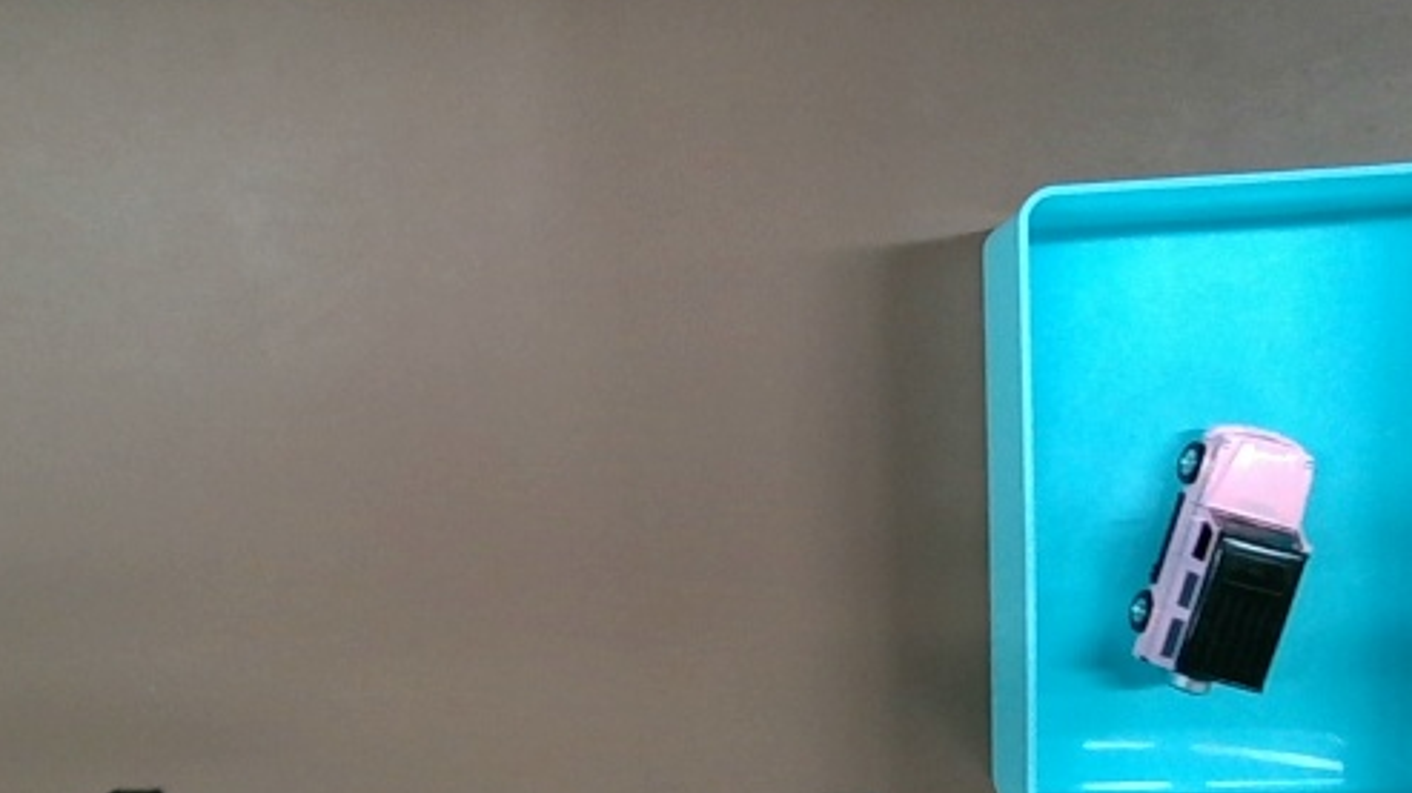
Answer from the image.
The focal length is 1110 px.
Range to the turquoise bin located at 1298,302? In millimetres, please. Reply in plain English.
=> The camera is separated from the turquoise bin located at 1298,302 by 553 millimetres.
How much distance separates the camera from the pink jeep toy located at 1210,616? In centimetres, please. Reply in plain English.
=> The camera is separated from the pink jeep toy located at 1210,616 by 53.0 centimetres.
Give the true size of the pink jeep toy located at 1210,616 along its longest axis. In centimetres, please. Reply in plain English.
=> The length of the pink jeep toy located at 1210,616 is about 13.2 centimetres.
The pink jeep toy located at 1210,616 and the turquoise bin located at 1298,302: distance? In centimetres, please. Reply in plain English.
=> The distance from the pink jeep toy located at 1210,616 to the turquoise bin located at 1298,302 is 16.7 centimetres.
